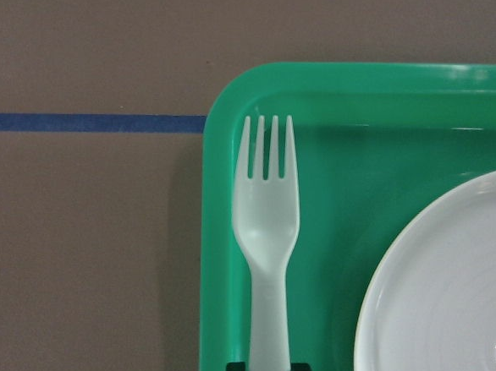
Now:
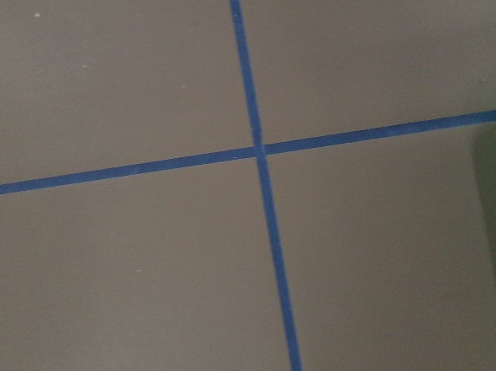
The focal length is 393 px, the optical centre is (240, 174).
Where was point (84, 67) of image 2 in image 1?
out of view
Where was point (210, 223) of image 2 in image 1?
out of view
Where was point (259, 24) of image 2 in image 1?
out of view
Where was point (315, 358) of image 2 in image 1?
out of view
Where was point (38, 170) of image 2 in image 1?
out of view
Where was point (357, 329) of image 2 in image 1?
out of view
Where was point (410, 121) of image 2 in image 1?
[86, 112]
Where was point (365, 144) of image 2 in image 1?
[7, 138]
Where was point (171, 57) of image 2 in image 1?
out of view
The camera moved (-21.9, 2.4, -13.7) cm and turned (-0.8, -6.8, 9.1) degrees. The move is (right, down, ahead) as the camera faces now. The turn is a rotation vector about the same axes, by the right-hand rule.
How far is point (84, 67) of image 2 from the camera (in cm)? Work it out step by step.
In image 1: out of view, so can't triangulate
Estimated depth ~ 40.2 cm
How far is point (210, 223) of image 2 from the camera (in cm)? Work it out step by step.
In image 1: out of view, so can't triangulate
Estimated depth ~ 38.2 cm
